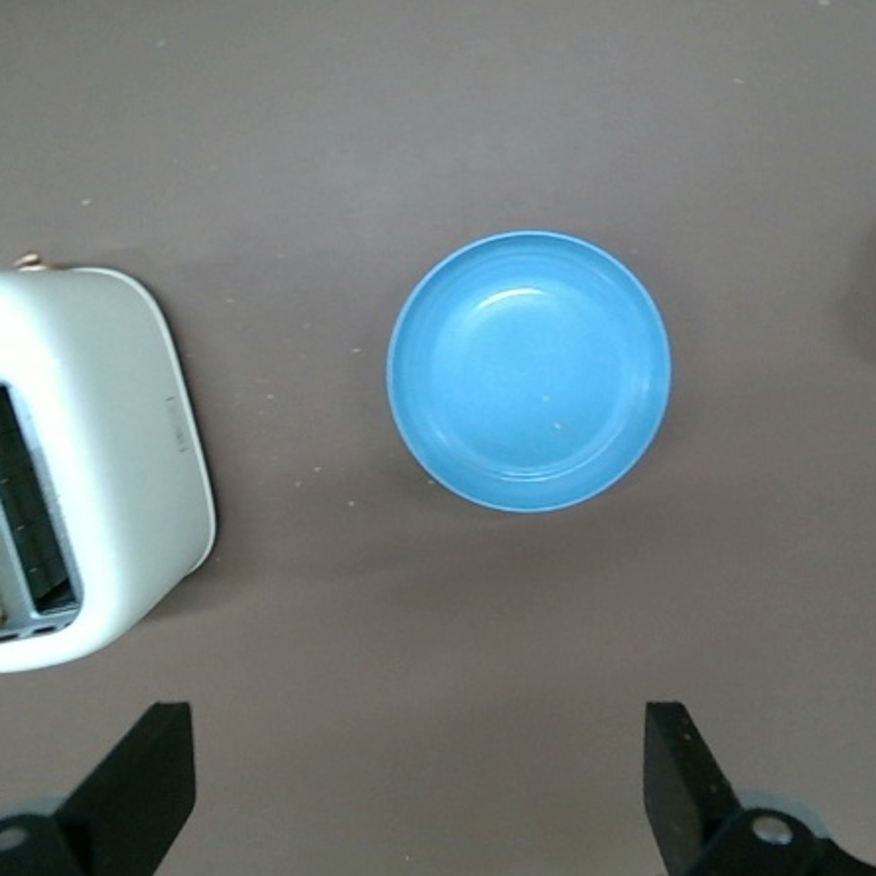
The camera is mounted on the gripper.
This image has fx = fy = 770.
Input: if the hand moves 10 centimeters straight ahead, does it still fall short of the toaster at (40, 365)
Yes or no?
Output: yes
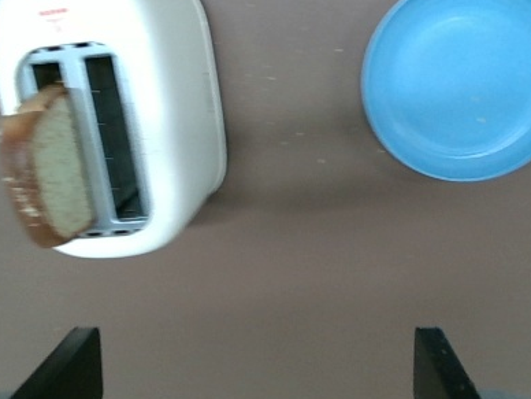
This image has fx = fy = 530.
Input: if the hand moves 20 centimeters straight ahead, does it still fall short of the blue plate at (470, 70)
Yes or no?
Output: yes
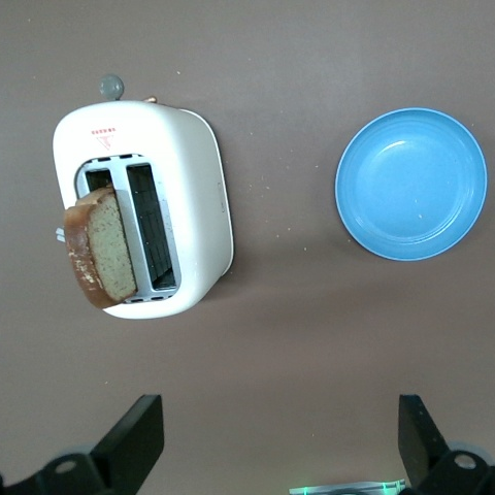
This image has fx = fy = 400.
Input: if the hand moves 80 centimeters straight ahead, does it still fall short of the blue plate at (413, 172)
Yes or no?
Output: no
